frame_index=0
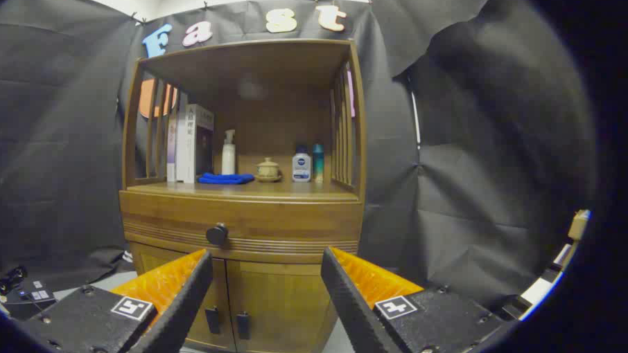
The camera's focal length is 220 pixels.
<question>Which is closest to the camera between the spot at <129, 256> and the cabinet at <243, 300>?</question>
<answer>The cabinet at <243, 300> is the nearer one.</answer>
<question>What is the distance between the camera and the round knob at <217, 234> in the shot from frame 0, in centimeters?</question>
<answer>The camera is 37.1 centimetres from the round knob at <217, 234> in the shot from frame 0.</answer>
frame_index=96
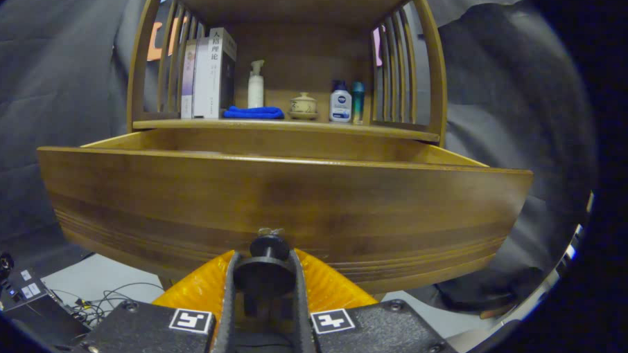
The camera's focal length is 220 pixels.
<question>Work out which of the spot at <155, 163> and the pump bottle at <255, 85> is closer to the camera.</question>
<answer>It's the spot at <155, 163>.</answer>
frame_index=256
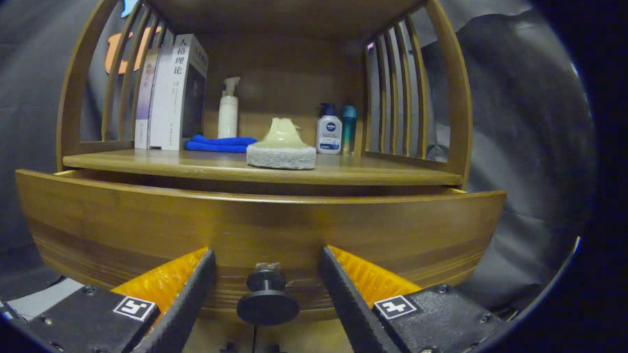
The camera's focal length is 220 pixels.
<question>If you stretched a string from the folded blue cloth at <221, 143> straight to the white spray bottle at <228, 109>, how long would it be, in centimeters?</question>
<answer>It comes to 13.6 centimetres.</answer>
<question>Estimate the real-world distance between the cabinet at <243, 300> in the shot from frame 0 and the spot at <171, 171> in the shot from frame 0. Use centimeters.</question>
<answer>Roughly 48.3 centimetres in a straight line.</answer>
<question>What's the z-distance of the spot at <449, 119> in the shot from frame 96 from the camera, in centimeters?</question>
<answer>Somewhere near 86.3 centimetres.</answer>
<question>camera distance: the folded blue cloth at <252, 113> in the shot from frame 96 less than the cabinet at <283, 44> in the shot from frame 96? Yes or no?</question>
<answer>Yes</answer>
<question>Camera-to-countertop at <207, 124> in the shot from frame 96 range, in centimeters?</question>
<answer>Looks like 30.4 centimetres.</answer>
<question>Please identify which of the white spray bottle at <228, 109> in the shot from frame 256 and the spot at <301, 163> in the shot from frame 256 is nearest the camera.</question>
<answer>The spot at <301, 163> in the shot from frame 256 sits closer.</answer>
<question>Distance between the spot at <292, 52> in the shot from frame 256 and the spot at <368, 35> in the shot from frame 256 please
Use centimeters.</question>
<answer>They're about 22.4 centimetres apart.</answer>
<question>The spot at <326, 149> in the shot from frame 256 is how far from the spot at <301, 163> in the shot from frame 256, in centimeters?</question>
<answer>Looks like 33.6 centimetres.</answer>
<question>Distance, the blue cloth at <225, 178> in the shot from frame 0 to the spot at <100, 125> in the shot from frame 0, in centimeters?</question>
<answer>I'd say 113.6 centimetres.</answer>
